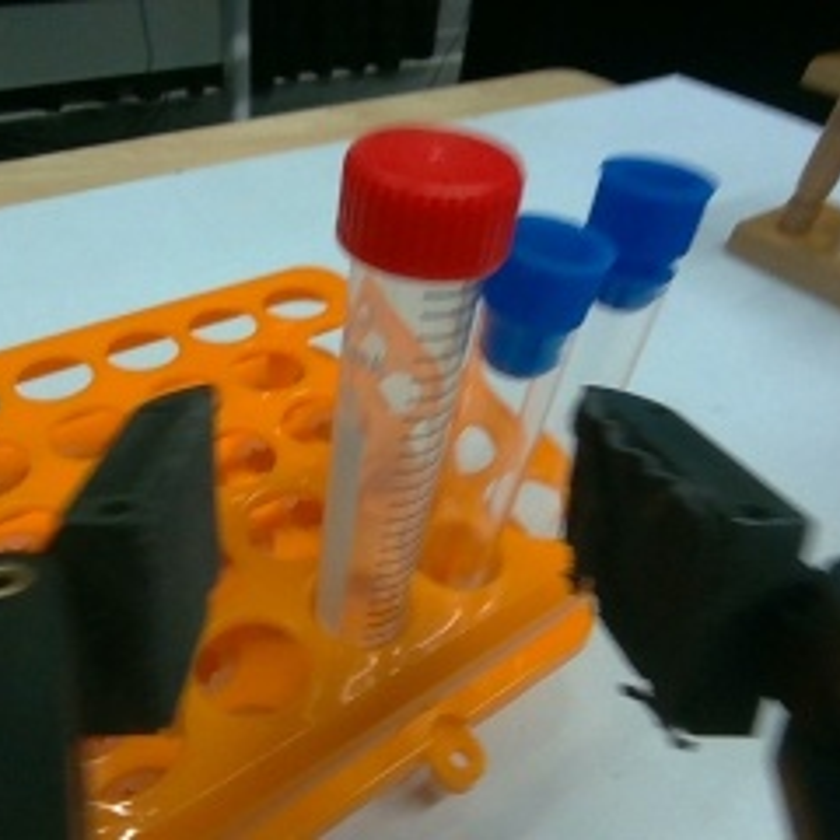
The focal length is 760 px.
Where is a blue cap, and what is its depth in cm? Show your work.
Location: (544, 285)
Edge pixels: (498, 370), (575, 225)
Size in the image = sqrt((575 - 498)^2 + (370 - 225)^2) = 164 px
Real size: about 2.3 cm
Distance = focal length * real size / size in the image = 760 * 2.3 / 164 = 10.7 cm
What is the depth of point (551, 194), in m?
0.389
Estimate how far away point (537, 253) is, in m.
0.100
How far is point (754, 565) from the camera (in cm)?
7.0
